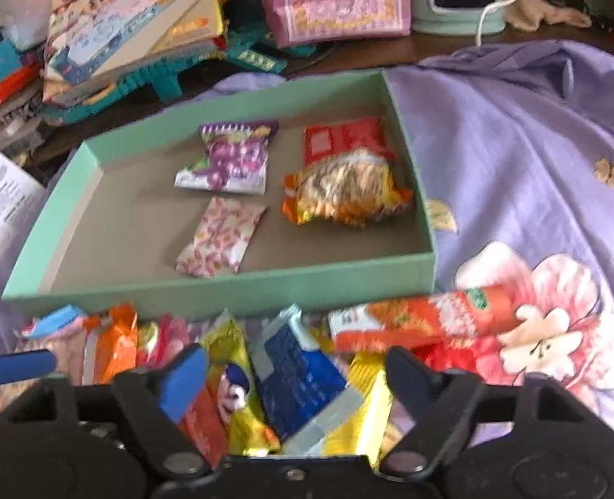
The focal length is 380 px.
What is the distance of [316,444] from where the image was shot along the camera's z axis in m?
0.180

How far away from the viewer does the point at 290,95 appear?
0.380 m

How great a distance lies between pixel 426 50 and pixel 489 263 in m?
0.372

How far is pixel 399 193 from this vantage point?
26.6cm

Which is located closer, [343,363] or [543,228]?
[343,363]

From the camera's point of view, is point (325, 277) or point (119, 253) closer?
point (325, 277)

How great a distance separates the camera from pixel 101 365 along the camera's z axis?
0.234 meters

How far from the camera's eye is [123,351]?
0.241m

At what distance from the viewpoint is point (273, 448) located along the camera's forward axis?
18.4 cm

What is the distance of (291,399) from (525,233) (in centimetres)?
21.9

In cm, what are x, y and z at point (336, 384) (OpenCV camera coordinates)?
(1.6, 7.3, 19.7)

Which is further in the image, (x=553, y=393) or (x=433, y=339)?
(x=433, y=339)

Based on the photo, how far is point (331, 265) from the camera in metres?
0.222

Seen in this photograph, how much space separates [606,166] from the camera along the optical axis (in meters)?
0.293

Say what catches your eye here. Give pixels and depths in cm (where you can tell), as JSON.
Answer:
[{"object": "orange noodle packet", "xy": [346, 191], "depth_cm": 28.2}, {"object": "red packet", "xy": [343, 141]}]

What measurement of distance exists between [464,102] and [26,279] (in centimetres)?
50.3

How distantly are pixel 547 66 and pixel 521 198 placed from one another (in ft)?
0.770

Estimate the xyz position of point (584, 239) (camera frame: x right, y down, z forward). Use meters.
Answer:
(0.231, -0.010, 0.254)
